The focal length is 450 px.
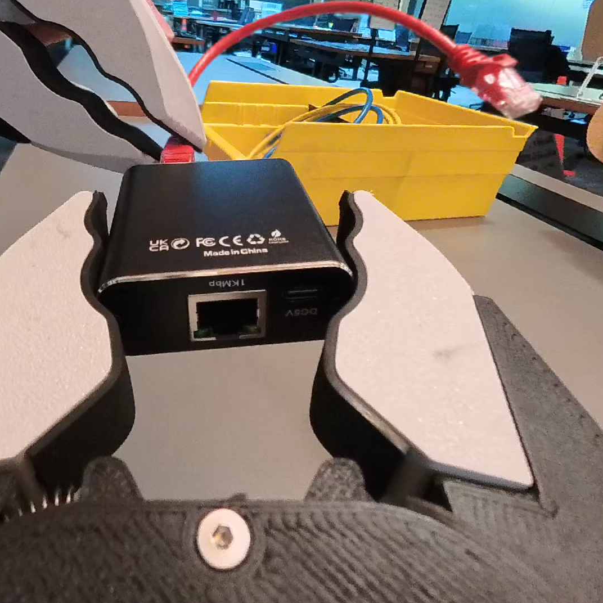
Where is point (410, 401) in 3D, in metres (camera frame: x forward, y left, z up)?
(0.077, -0.015, -0.014)

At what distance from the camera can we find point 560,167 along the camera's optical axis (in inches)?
108.82

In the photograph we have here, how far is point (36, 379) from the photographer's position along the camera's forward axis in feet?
0.23

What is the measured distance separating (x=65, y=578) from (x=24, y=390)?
3.0cm

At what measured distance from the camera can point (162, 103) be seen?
0.461ft

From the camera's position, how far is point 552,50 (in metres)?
4.02

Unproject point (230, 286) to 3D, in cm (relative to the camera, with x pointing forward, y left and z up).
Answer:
(9.0, 1.5, 0.4)

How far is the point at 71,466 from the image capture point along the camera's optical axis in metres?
0.07

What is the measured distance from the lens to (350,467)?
67 mm

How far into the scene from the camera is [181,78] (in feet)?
0.47

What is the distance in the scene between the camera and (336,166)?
39.4cm

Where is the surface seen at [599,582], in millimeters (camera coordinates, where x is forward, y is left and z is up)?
(63, -31, -30)

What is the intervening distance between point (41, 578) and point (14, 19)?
185 mm

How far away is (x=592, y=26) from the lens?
5.912 feet
